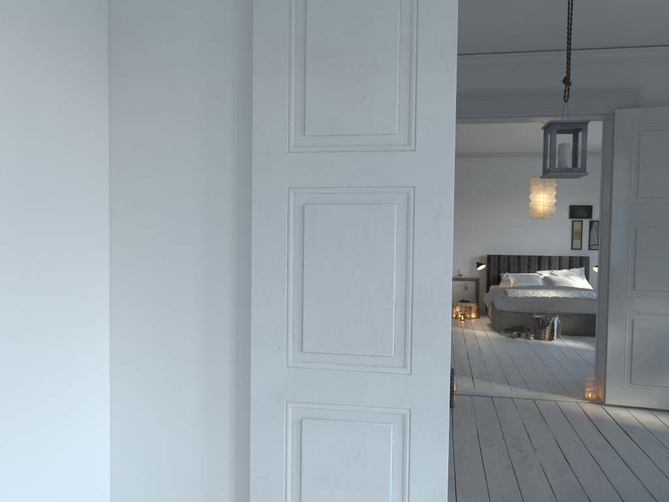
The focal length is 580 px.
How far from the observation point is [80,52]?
1.94 metres

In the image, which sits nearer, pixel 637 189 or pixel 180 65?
pixel 180 65

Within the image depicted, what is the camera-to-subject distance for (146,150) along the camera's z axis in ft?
6.86

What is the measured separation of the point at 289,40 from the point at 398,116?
44cm

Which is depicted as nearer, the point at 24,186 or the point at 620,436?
the point at 24,186

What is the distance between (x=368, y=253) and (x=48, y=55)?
1166 millimetres

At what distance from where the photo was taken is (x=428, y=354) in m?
1.86

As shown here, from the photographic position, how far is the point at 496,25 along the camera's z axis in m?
4.04

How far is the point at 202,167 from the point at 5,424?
1.01m

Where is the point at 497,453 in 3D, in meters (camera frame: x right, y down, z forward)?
(1.01, 1.19, 3.59)

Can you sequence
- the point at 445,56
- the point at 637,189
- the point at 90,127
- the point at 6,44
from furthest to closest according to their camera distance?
the point at 637,189, the point at 90,127, the point at 445,56, the point at 6,44

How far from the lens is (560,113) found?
4.64 meters

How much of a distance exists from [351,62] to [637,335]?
373 cm

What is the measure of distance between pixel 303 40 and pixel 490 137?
7.17m

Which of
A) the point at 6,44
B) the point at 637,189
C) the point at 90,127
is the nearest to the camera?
the point at 6,44

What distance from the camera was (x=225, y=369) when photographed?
6.78 ft

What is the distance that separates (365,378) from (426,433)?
0.86ft

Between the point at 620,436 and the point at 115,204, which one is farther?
the point at 620,436

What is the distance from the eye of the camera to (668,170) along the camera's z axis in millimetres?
4419

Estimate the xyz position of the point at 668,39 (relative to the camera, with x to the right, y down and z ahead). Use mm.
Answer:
(2471, -1642, 4284)

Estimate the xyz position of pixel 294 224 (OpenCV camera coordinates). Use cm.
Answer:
(-13, -12, 193)

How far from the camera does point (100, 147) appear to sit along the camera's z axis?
2.07 m

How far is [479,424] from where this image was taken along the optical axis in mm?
4134
